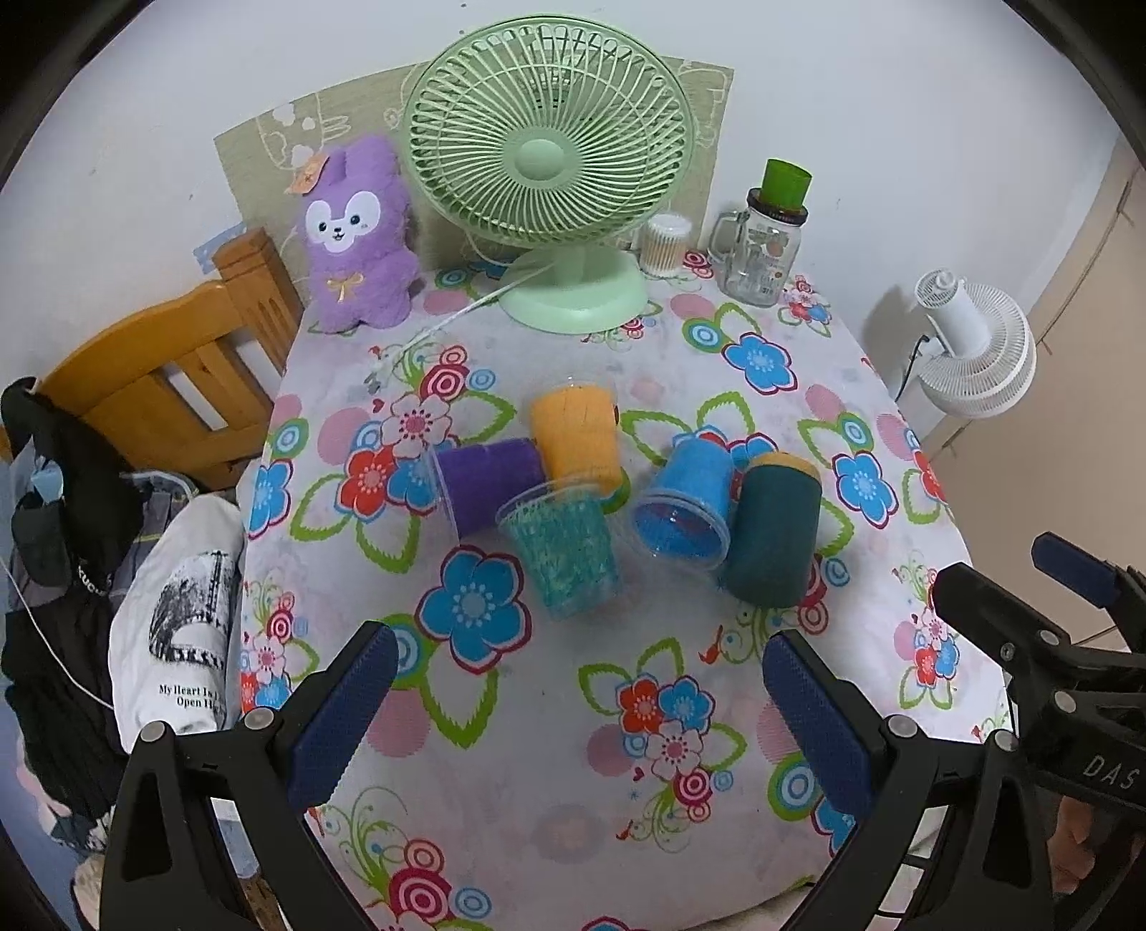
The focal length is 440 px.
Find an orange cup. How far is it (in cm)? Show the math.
Position in the image: (576, 437)
Endpoints: (535, 445), (618, 437)
Apparent size = √((618 − 535)² + (445 − 437)²) = 83 px
Physical size ≈ 6.3 cm
Depth = focal length × physical size ÷ apparent size = 440 × 6.3 ÷ 83 = 33.4 cm
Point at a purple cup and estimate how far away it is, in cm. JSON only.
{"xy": [487, 490], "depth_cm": 28.9}
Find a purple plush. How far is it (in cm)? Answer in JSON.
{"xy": [359, 236], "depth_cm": 35.4}
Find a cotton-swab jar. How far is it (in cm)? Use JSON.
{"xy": [665, 245], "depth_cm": 46.0}
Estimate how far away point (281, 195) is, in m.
0.34
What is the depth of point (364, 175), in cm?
32.5
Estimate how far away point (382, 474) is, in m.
0.36
